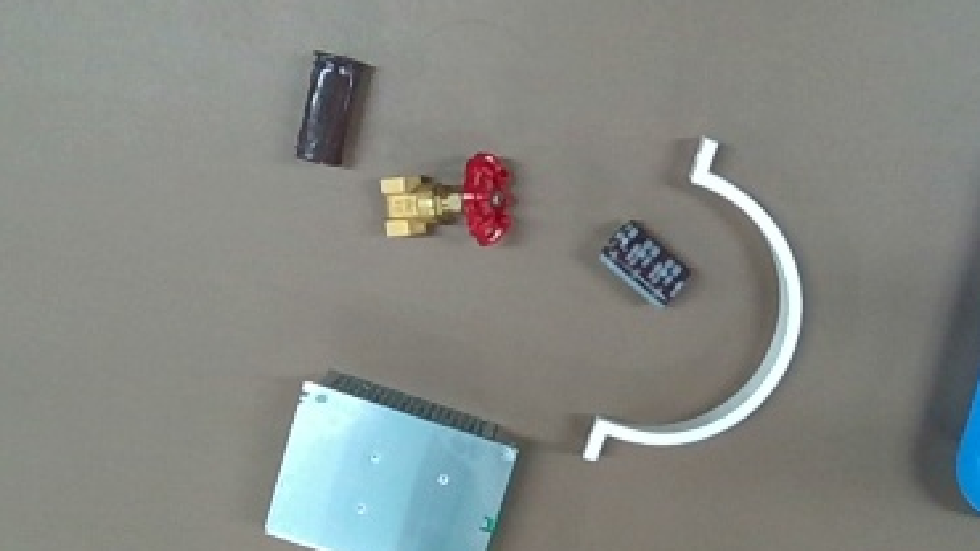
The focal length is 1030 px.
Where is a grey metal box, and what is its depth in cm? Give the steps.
Pixel: (390, 483)
Endpoints: (286, 448), (495, 514)
Span in pixels = √((495 - 286)² + (514 - 448)²) = 219 px
Real span ≈ 12.8 cm
Depth = focal length · real span / span in pixels = 1030 · 12.8 / 219 = 60.2 cm
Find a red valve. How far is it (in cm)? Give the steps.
Pixel: (486, 197)
Endpoints: (487, 154), (487, 245)
Span in pixels = 245 - 154 = 91 px
Real span ≈ 5.0 cm
Depth = focal length · real span / span in pixels = 1030 · 5.0 / 91 = 56.6 cm
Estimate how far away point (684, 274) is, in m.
0.579
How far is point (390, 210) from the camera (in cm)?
59.0
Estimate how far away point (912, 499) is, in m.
0.622
